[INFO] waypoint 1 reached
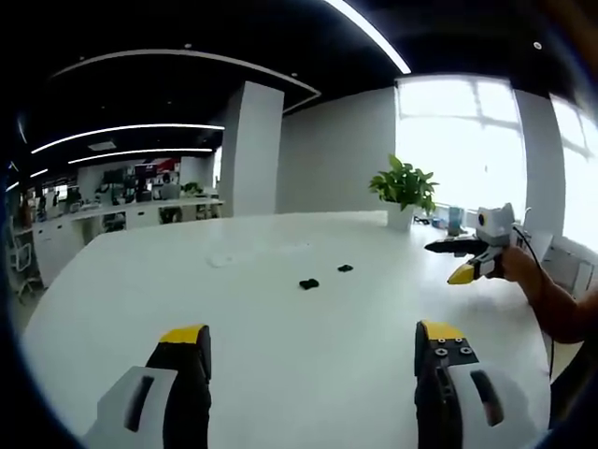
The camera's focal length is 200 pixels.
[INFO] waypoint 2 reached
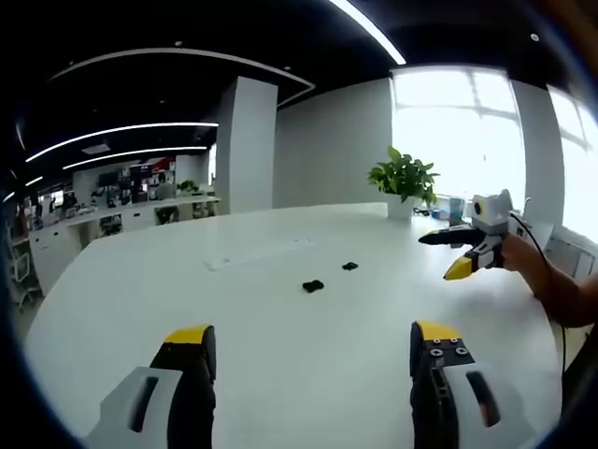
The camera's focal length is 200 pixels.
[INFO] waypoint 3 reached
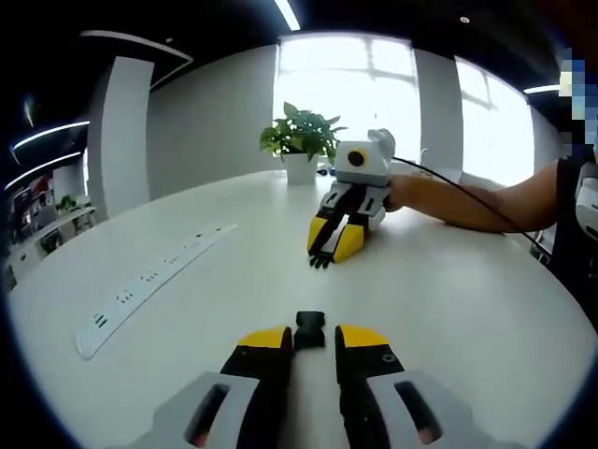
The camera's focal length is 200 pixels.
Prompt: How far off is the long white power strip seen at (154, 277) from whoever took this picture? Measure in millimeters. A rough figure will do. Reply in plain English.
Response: I'd estimate 174 millimetres.

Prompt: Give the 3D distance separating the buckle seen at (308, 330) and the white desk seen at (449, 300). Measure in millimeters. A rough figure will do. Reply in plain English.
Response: Just about 134 millimetres.

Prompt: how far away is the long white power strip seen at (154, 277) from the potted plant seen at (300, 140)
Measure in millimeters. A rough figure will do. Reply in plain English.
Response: Best guess: 684 millimetres.

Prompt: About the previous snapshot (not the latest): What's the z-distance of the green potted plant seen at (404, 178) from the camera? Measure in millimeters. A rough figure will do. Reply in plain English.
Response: The green potted plant seen at (404, 178) sits about 822 millimetres away.

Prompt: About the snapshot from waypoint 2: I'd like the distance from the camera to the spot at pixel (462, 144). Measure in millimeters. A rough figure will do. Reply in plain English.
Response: Its depth is about 1556 millimetres.

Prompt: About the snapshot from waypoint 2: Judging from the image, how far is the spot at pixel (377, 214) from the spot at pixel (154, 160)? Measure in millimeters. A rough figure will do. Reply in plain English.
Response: Somewhere around 5901 millimetres.

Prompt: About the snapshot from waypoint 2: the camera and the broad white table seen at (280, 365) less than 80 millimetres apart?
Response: no

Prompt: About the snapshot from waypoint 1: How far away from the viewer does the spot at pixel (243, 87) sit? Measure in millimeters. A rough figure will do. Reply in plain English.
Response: The spot at pixel (243, 87) sits about 1951 millimetres away.

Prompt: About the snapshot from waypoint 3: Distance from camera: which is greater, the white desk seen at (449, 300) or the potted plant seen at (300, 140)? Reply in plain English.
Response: The potted plant, it's more distant.

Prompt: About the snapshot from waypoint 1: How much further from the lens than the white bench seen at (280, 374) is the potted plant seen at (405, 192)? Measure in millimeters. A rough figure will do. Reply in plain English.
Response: It's 693 millimetres deeper.

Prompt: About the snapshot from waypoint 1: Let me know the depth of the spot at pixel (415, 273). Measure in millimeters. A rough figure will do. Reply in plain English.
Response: Looks like 383 millimetres.

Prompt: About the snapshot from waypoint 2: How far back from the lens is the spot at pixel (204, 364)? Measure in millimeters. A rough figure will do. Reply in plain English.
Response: Looks like 66 millimetres.

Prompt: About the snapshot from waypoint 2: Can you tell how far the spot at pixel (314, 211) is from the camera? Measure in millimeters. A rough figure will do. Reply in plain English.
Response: 1050 millimetres from the camera.

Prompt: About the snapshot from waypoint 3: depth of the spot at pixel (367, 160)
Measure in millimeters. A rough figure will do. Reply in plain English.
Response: Somewhere near 229 millimetres.

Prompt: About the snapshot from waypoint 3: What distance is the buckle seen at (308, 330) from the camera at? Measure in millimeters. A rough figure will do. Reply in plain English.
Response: That's 118 millimetres.

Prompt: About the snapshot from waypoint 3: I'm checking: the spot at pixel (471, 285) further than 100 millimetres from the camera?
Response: yes

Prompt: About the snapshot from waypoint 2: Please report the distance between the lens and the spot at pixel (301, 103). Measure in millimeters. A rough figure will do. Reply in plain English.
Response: 2861 millimetres from the camera.

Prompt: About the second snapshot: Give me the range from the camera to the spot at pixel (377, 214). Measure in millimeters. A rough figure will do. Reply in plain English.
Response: Maybe 1049 millimetres.

